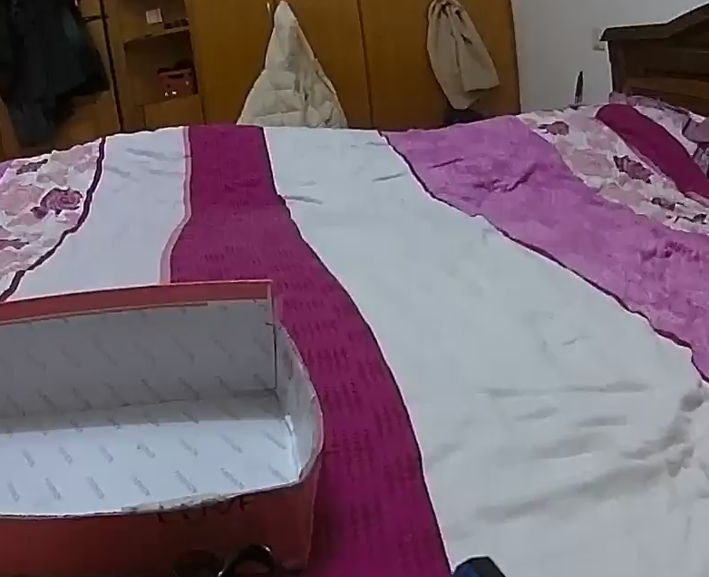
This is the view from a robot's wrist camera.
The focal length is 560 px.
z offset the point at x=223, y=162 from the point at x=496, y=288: 61 centimetres
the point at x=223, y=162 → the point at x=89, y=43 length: 216 centimetres
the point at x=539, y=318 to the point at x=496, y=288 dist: 8 centimetres
